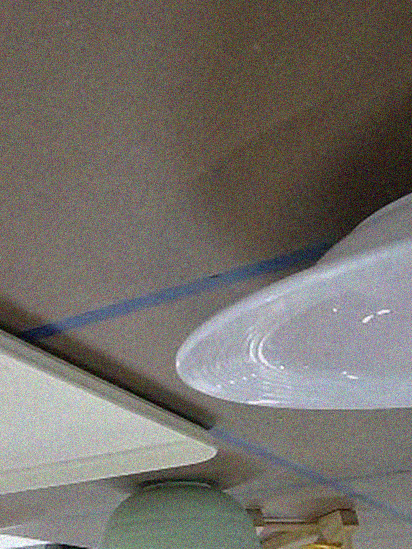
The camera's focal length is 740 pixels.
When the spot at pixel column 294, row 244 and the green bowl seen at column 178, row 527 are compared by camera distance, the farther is the green bowl seen at column 178, row 527.
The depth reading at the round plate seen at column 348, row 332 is 282 mm.
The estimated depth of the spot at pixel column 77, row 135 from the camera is 195 mm.
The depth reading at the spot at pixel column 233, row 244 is 254 mm.
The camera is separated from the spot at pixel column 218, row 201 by 229 mm.
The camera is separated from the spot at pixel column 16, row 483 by 544 mm.
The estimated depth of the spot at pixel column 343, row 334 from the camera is 282 mm.
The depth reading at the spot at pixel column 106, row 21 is 161 mm.
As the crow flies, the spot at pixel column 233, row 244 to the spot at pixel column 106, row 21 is 108 mm.
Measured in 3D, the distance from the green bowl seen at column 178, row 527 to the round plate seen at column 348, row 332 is 331 mm.
